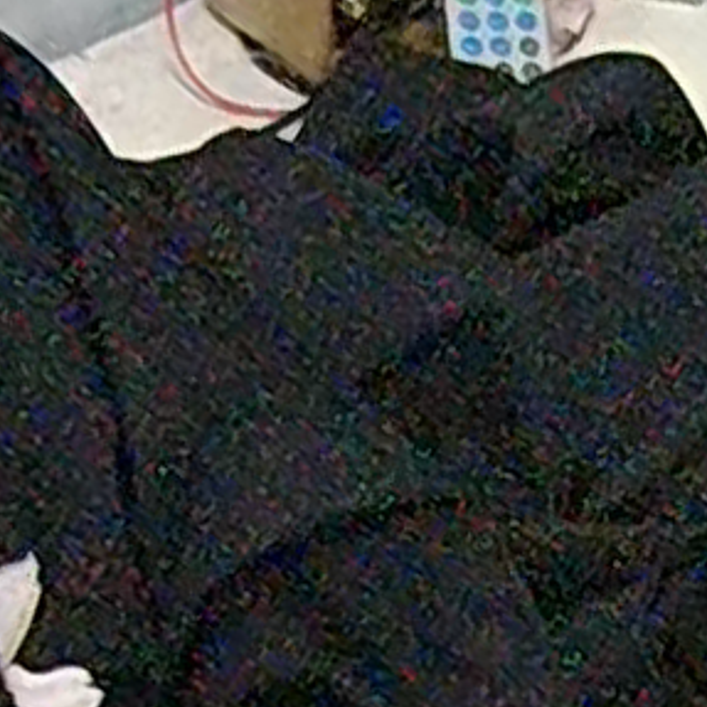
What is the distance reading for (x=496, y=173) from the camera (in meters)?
0.416

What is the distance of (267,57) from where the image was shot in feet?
1.914

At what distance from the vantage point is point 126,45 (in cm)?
57.4

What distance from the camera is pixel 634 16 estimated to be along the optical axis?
0.605 metres

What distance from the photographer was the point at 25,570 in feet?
1.055

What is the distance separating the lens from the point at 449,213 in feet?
1.336

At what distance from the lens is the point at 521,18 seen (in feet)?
1.803

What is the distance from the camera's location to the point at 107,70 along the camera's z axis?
1.865 feet

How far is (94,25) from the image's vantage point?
0.573 m
